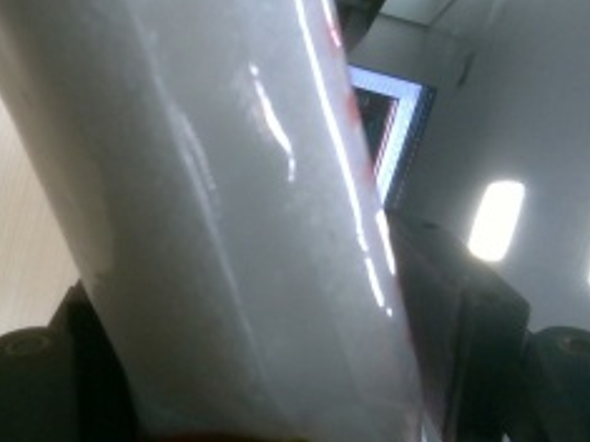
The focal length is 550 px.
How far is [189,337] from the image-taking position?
0.227 feet

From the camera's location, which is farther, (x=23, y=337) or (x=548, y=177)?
(x=548, y=177)

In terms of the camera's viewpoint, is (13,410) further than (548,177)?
No

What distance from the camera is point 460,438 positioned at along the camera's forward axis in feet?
0.260

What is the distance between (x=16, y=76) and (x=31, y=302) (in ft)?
1.010

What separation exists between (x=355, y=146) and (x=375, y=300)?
21mm

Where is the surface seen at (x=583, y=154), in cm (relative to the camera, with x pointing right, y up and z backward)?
(143.6, 33.7, -295.6)

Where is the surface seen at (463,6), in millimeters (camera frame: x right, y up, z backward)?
(1075, 1396, -3696)

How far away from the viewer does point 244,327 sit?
69mm

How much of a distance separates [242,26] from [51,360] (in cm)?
4.7

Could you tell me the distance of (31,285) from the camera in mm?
320

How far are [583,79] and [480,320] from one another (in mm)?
3402

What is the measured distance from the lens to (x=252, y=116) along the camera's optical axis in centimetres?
6.3

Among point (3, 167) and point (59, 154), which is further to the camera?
point (3, 167)

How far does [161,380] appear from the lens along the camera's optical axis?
7.3cm

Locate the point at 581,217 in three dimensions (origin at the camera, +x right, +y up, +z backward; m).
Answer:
(1.384, 0.020, -2.877)

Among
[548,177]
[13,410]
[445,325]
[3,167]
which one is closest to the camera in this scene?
[13,410]

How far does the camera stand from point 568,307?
2812mm

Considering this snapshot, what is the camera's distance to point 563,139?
3.057 meters

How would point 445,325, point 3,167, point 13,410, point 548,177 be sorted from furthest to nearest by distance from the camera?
point 548,177
point 3,167
point 445,325
point 13,410

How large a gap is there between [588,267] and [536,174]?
579 millimetres

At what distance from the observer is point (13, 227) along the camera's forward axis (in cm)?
27.7
